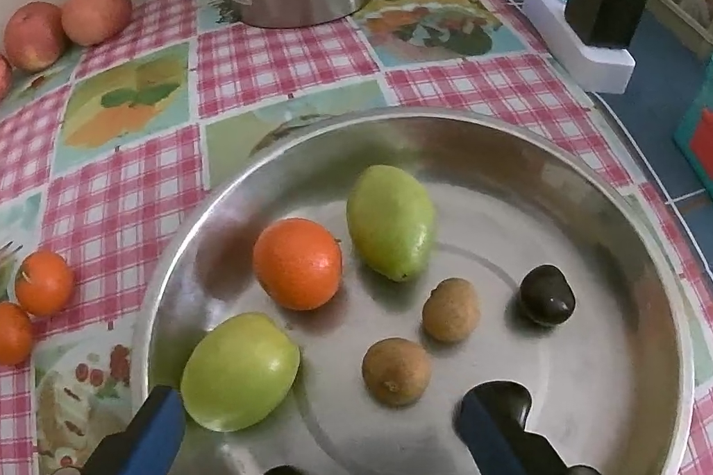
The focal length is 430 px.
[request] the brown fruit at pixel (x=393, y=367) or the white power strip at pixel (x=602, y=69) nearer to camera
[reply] brown fruit
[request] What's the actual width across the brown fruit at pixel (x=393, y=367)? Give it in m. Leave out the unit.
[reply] 0.027
